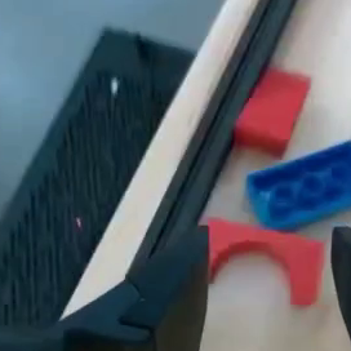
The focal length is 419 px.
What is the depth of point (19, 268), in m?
0.49
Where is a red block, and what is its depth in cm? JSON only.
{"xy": [271, 110], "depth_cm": 24.1}
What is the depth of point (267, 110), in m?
0.24
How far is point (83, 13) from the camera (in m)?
1.36
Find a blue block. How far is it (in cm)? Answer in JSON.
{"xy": [313, 185], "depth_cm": 22.5}
